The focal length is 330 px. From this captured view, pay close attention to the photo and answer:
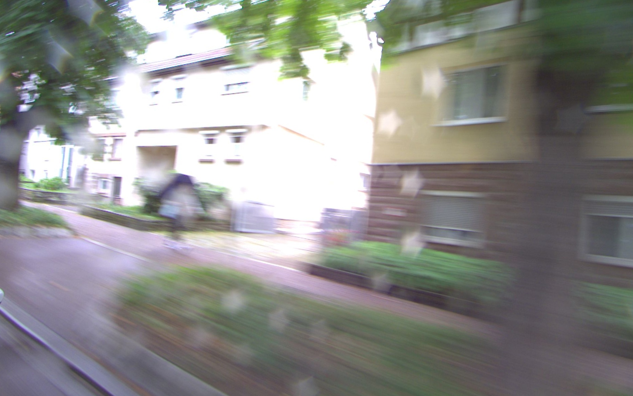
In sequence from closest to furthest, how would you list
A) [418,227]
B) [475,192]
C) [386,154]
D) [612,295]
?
[612,295]
[475,192]
[418,227]
[386,154]

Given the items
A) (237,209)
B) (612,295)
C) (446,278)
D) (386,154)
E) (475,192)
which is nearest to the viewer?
(612,295)

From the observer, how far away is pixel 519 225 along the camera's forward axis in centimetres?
208

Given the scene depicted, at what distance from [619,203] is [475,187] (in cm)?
550

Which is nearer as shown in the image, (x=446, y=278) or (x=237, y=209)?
(x=446, y=278)

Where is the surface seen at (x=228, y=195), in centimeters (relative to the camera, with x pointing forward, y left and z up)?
(1246, 331, 9)

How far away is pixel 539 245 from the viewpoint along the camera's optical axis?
2015 mm

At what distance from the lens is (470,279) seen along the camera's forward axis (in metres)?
5.53

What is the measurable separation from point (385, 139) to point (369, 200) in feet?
5.23

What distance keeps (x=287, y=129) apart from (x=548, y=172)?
41.7 feet

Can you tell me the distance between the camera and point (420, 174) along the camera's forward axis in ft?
26.8

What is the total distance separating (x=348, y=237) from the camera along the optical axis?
8.08 meters

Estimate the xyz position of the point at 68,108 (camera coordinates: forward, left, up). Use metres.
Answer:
(7.15, 5.31, 1.84)

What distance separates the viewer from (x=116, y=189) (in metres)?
17.5

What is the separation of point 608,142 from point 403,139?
671 centimetres

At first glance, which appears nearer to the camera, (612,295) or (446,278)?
(612,295)

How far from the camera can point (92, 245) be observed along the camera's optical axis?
701cm

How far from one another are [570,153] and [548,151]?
0.11 meters

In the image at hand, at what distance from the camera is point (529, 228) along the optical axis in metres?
2.05

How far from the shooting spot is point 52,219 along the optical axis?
7.57 m

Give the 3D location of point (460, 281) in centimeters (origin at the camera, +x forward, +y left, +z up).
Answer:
(547, -239, -132)

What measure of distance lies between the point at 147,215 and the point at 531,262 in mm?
11246

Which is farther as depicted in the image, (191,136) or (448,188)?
(191,136)
